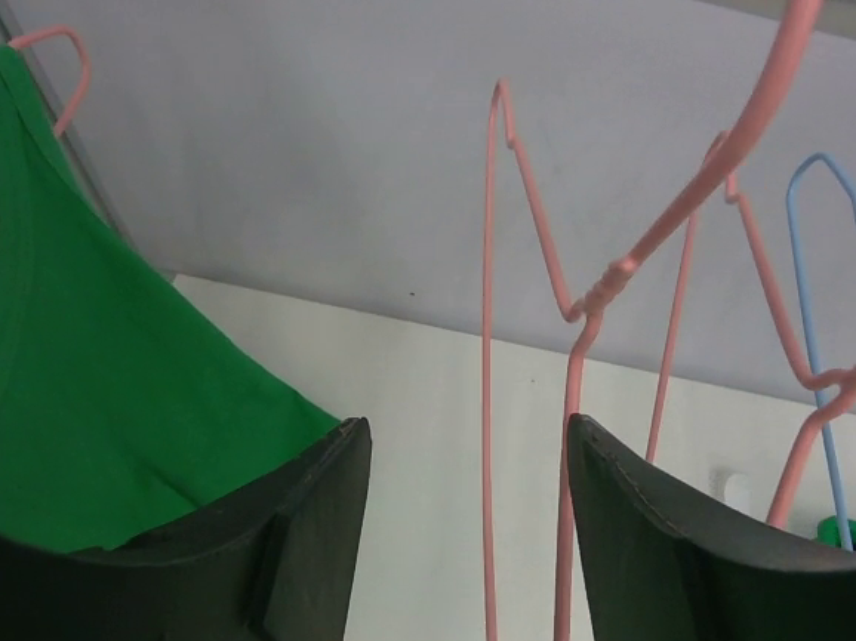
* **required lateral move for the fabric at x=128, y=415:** left
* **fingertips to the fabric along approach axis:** 14.7 cm
